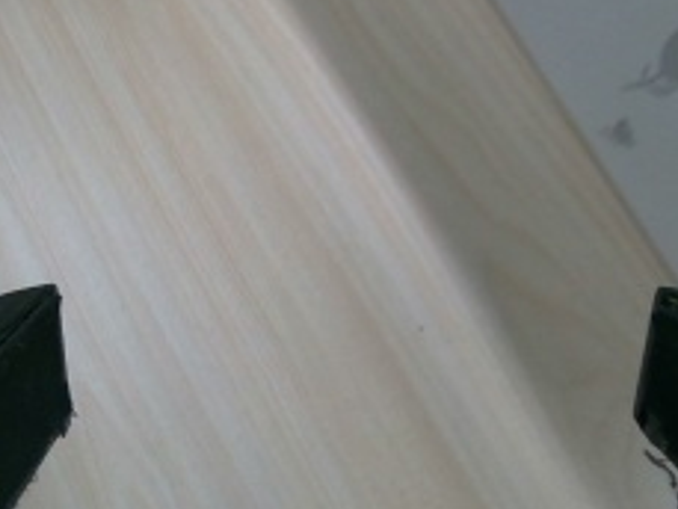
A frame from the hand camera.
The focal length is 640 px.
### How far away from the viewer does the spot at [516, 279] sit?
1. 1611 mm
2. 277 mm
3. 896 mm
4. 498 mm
2

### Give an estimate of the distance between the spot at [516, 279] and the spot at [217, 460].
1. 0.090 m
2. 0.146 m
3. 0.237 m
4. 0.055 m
2

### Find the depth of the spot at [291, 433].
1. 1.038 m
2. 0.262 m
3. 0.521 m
2

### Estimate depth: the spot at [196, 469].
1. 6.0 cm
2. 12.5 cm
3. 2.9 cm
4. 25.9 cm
4

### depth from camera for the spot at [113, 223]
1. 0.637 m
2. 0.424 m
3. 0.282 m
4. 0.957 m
3

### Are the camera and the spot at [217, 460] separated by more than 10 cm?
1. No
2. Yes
2

